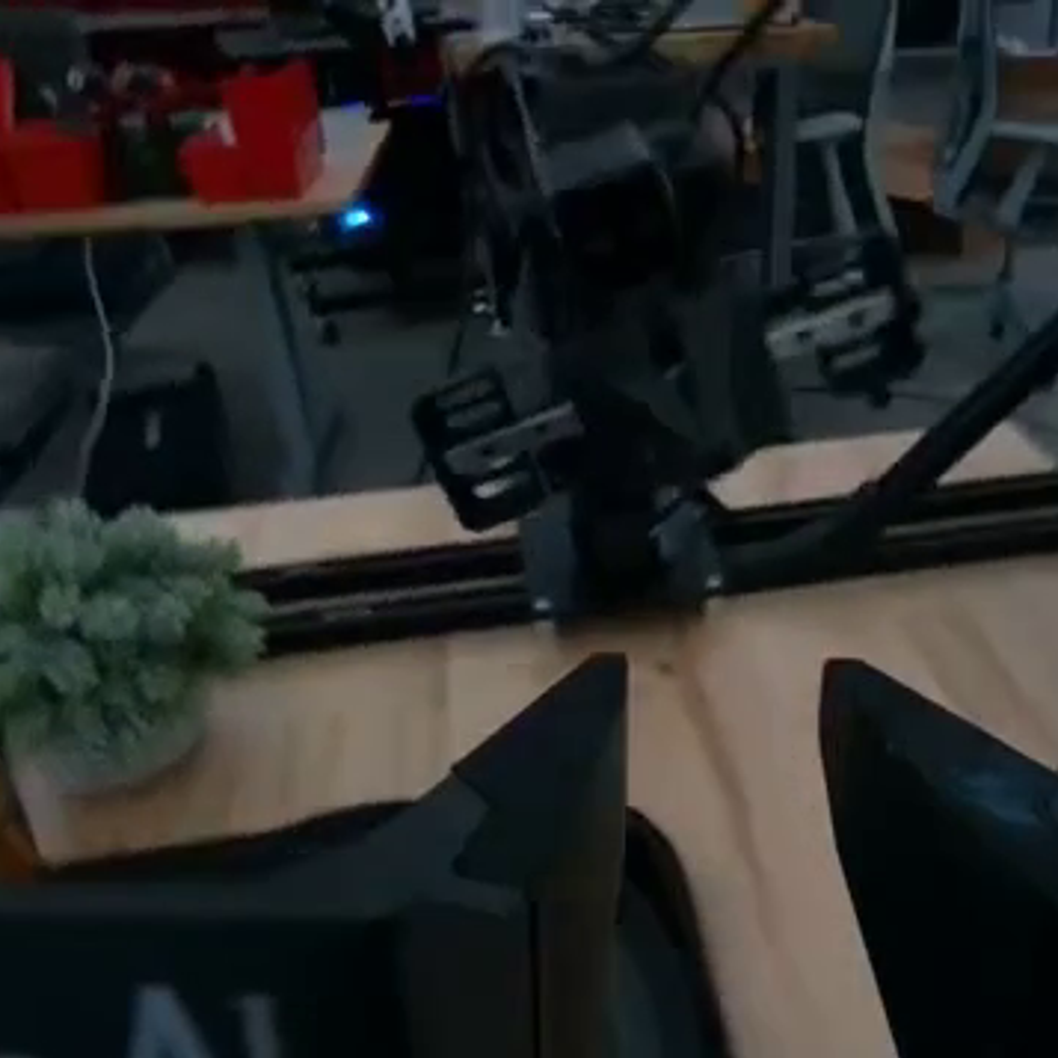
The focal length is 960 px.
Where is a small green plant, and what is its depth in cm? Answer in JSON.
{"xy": [93, 617], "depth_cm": 44.8}
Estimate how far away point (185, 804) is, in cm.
50.1
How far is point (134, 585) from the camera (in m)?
0.465
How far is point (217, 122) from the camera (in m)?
2.065
